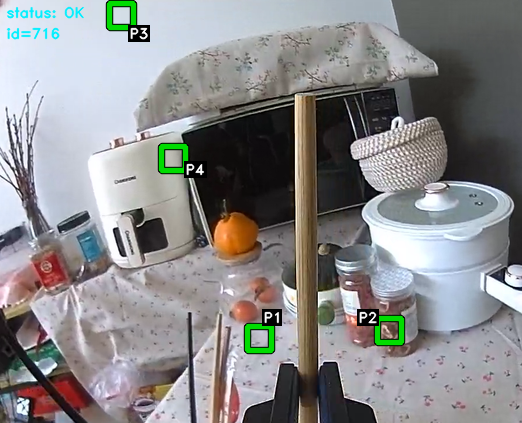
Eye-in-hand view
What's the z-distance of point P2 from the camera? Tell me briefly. Measured from the camera, point P2 is 44.7 centimeters away.
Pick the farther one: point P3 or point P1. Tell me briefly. Comparing point P1 and point P3, the more distant object is point P3.
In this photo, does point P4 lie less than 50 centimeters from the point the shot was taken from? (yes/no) No.
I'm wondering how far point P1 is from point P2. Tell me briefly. A string stretched from point P2 to point P1 would measure 23.2 centimeters.
